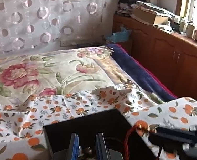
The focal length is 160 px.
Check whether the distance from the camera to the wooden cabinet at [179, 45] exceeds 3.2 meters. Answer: no
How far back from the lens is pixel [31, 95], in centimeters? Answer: Maybe 68.1 centimeters.
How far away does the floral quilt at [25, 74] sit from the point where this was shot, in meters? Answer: About 0.953 meters from the camera.
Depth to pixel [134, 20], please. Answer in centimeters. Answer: I'd say 181.7 centimeters.
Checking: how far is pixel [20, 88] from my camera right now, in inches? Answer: Roughly 32.7 inches.
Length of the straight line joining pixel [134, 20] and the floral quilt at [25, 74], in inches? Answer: About 55.7 inches, straight-line.
